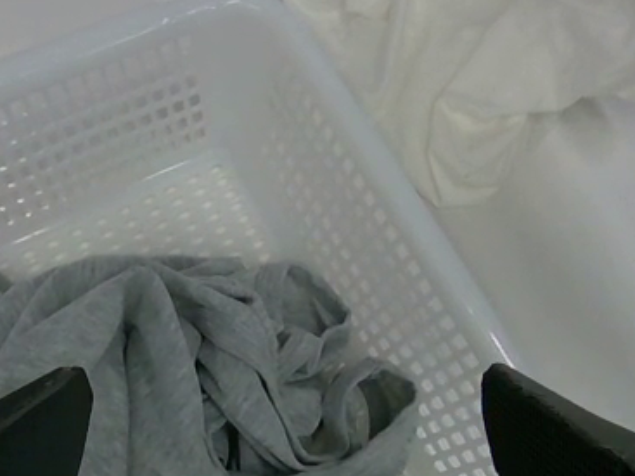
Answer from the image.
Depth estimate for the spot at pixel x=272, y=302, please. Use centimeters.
36.2 cm.
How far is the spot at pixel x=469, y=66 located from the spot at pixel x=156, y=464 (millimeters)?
313 mm.
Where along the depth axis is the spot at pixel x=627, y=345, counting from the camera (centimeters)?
43.5 cm.
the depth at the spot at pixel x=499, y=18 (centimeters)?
45.2 cm.
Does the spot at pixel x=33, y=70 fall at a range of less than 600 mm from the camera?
Yes.
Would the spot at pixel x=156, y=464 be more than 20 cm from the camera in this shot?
Yes.
